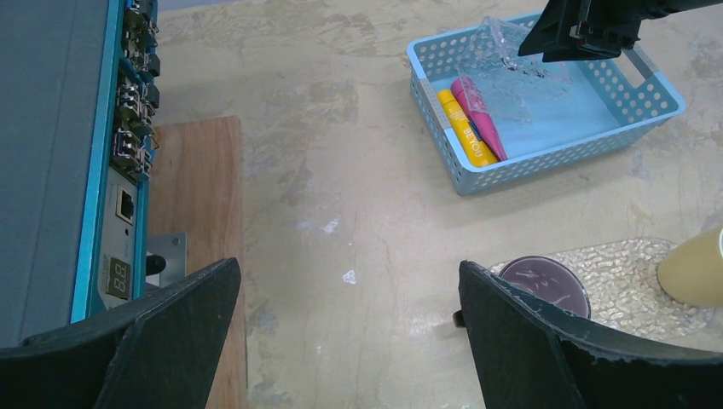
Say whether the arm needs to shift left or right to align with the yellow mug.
right
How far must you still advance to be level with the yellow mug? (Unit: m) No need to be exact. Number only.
0.12
